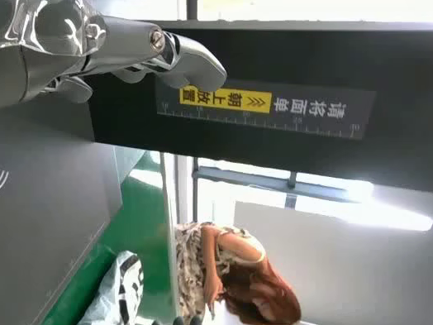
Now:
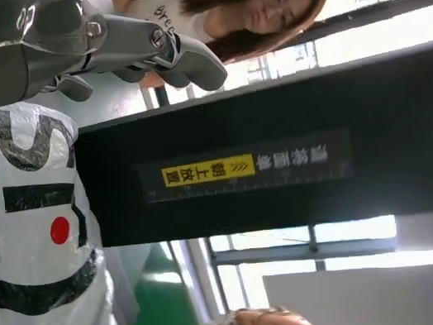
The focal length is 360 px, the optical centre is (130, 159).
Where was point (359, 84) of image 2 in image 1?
[404, 53]
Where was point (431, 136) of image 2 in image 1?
out of view
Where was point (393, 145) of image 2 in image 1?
[410, 121]
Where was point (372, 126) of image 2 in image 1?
[398, 98]
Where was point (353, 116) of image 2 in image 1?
[384, 83]
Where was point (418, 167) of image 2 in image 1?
[422, 148]
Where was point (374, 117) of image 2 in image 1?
[404, 90]
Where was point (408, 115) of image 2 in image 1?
out of view
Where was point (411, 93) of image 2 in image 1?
out of view
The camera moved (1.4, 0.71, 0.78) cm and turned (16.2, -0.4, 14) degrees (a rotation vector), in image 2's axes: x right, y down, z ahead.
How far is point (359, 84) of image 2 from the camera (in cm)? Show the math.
Match in image 1: (404, 53)
Lens distortion: too large to triangulate
Depth ≈ 26.1 cm
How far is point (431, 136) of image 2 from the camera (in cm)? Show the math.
Match in image 1: out of view, so can't triangulate
Depth ≈ 25.6 cm
